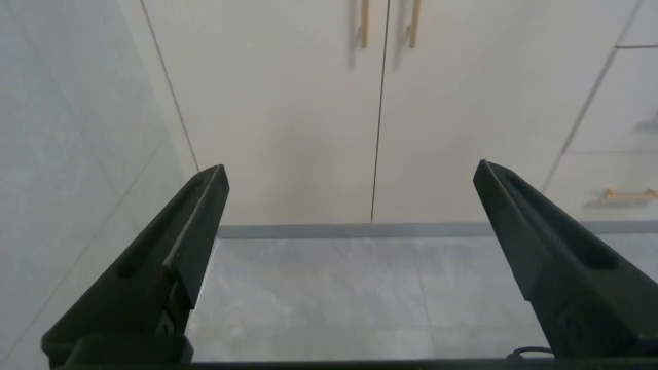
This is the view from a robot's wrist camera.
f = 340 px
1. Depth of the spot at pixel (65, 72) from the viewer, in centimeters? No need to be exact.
44 cm
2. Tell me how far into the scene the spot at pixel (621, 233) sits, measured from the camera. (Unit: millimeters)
996 mm
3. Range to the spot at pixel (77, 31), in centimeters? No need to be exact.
46 cm
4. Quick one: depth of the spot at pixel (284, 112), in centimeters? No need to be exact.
68 cm
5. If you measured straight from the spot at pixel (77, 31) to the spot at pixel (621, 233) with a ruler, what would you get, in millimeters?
1404 mm
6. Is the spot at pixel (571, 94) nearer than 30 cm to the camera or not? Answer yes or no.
no
